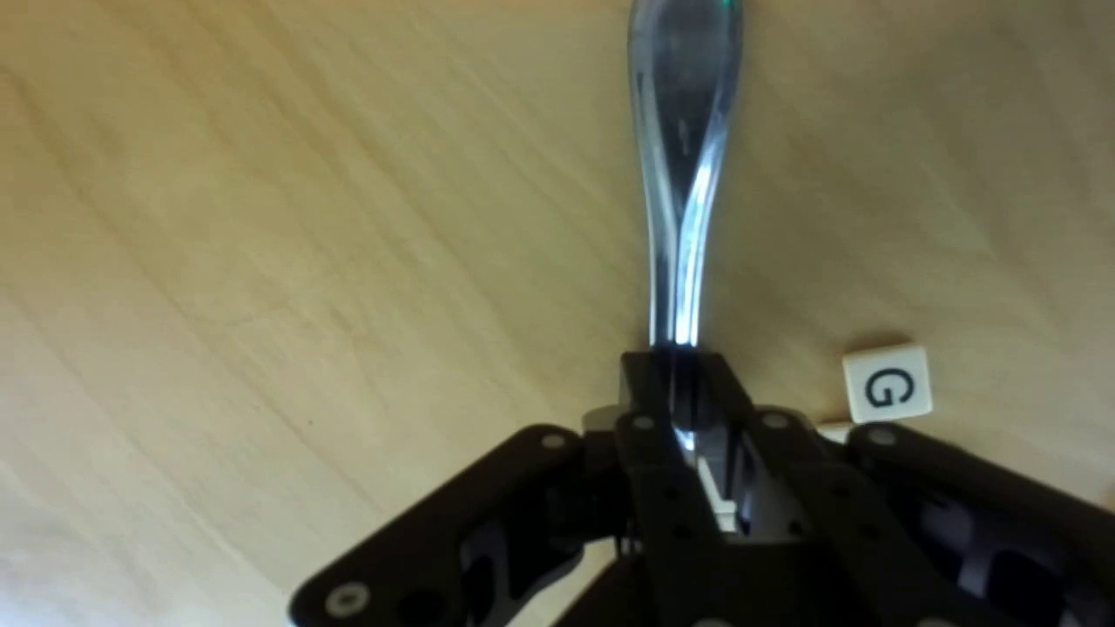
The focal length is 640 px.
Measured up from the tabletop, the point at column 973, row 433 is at 0.0 inches.
